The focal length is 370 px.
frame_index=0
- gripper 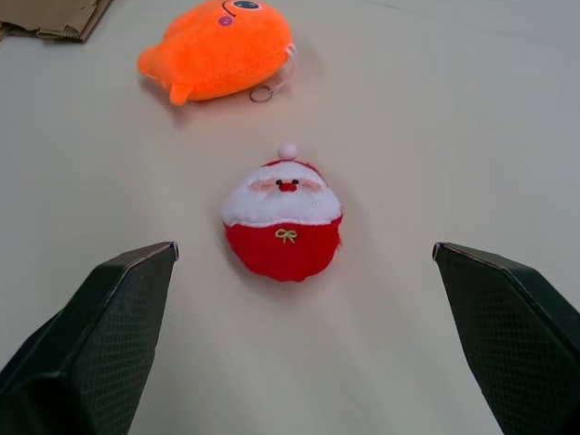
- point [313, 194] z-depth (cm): 18.3
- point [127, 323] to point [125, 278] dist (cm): 0.9
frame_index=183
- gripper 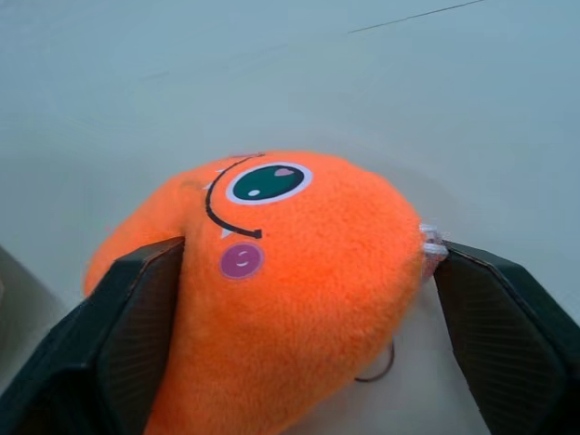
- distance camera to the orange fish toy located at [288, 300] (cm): 7.2
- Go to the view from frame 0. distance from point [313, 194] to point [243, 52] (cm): 12.2
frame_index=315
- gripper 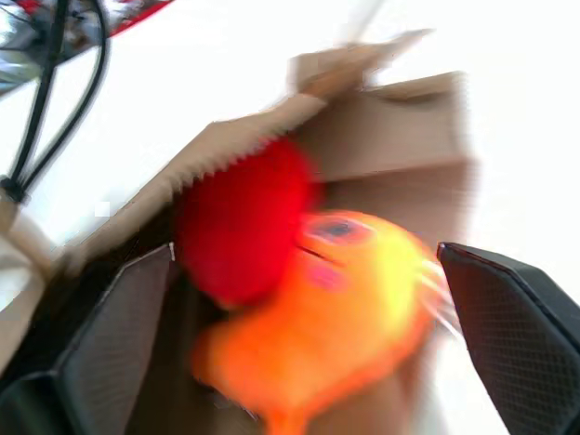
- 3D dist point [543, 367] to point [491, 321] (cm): 1.6
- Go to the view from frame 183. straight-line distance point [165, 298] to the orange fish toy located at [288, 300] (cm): 2.8
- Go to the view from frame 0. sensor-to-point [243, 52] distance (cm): 24.1
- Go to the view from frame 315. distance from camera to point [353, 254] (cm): 14.5
